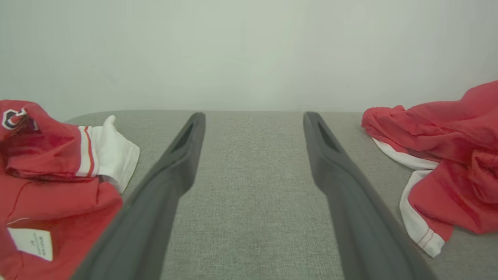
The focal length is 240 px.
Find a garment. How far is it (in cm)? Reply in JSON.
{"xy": [479, 158], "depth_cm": 22.8}
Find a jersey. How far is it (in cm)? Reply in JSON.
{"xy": [31, 178], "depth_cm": 21.1}
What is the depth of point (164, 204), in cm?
7.2
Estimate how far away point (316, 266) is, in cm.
20.2
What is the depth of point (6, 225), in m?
0.174
